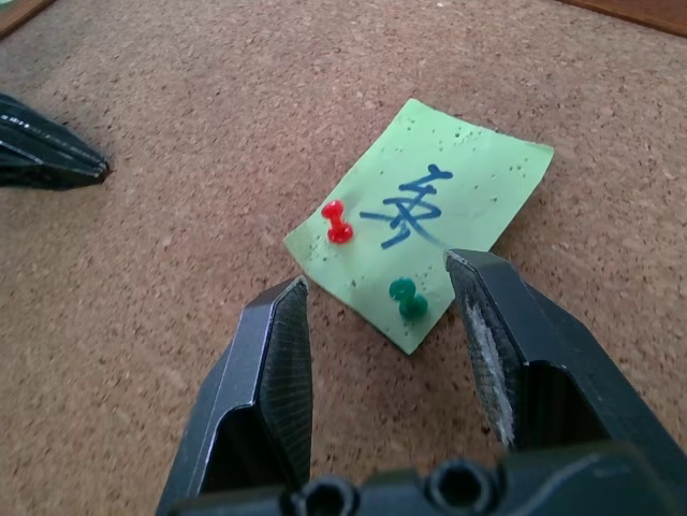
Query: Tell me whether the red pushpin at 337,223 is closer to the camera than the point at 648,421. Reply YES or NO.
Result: NO
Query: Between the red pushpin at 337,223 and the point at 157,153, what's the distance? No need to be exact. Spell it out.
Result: eight centimetres
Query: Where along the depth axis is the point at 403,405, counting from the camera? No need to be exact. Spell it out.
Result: eleven centimetres
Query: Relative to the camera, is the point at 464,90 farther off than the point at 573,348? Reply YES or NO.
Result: YES
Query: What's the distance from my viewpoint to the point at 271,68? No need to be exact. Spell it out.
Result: eighteen centimetres
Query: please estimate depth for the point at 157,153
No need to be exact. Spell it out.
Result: sixteen centimetres
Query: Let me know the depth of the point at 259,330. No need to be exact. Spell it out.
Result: eight centimetres
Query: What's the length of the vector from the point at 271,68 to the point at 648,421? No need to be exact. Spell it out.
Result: seventeen centimetres
